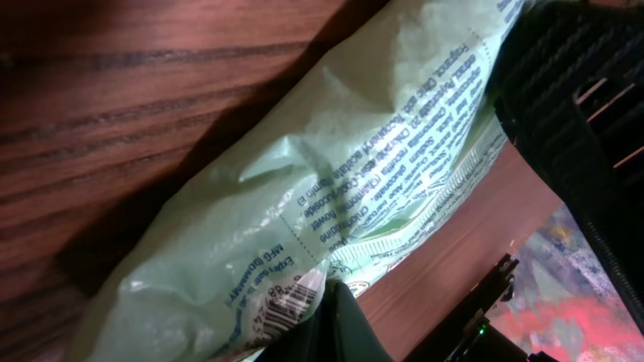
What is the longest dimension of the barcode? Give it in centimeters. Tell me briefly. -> The maximum extent of the barcode is roughly 1.2 centimetres.
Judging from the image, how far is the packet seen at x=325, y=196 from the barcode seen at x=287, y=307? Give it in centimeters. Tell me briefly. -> From the packet seen at x=325, y=196 to the barcode seen at x=287, y=307 it is 2.4 centimetres.
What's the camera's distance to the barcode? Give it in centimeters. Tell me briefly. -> Relative to the camera, the barcode sits at a depth of 6.5 centimetres.
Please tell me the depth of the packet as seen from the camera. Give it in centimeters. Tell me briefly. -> The packet appears at a camera distance of 6.2 centimetres.
